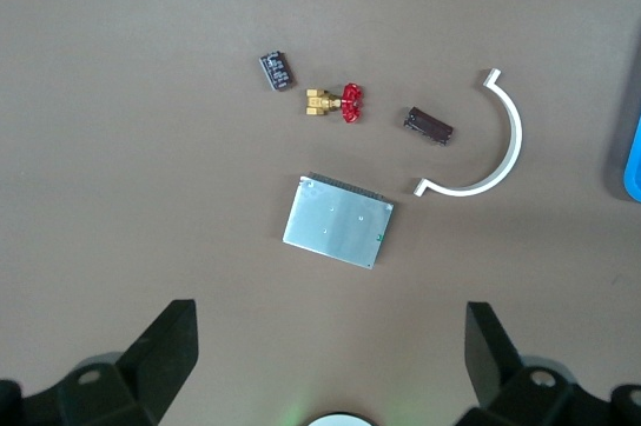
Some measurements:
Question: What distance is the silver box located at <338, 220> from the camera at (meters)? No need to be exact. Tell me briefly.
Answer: Roughly 0.62 m.

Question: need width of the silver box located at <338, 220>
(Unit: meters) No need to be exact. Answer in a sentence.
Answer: I'd put it at 0.13 m.

